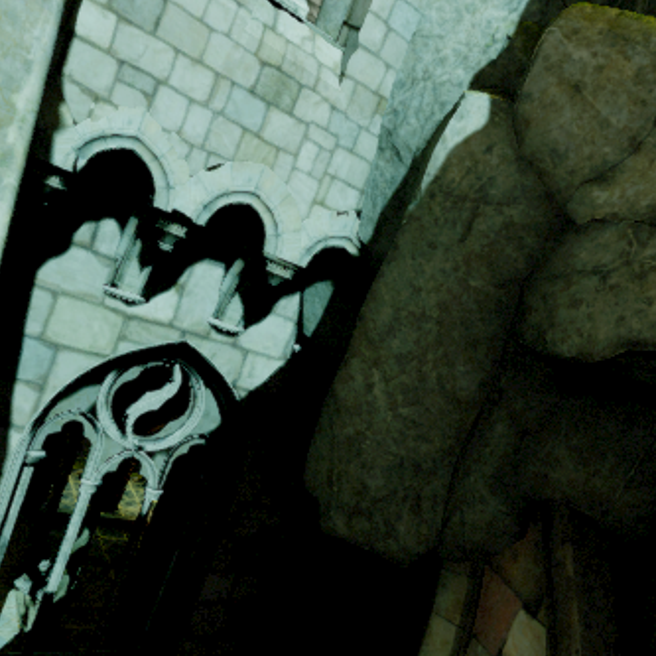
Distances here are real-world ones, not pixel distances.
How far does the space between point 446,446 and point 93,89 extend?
4.69 metres

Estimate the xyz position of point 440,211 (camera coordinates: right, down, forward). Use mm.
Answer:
(1133, -1117, 6275)

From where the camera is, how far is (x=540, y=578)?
582cm

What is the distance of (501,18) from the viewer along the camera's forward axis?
6796 millimetres

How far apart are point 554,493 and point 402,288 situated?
8.42ft

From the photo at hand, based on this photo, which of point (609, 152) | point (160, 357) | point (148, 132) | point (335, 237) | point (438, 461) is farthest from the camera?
point (160, 357)

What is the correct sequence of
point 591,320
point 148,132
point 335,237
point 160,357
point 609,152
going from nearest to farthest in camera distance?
point 591,320, point 609,152, point 148,132, point 335,237, point 160,357

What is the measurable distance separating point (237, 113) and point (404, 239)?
2.03 meters

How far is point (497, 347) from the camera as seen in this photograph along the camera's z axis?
6271mm

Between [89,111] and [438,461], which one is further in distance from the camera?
[438,461]

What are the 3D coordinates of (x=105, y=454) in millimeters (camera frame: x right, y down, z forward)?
(-2777, 1631, 8119)

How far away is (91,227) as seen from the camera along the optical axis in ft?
23.0

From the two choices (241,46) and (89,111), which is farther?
(241,46)

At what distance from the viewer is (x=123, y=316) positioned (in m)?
7.40

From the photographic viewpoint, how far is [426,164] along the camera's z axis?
641cm

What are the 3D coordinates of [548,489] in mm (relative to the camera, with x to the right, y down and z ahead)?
(2151, 1574, 5819)

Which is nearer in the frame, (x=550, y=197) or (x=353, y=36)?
(x=550, y=197)

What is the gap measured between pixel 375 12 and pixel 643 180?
326 cm

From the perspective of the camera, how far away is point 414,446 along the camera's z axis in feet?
22.1

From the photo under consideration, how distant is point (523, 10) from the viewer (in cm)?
677

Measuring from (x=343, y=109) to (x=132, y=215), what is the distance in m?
2.49

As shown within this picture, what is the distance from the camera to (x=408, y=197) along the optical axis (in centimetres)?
686

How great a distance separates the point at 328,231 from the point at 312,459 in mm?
2654
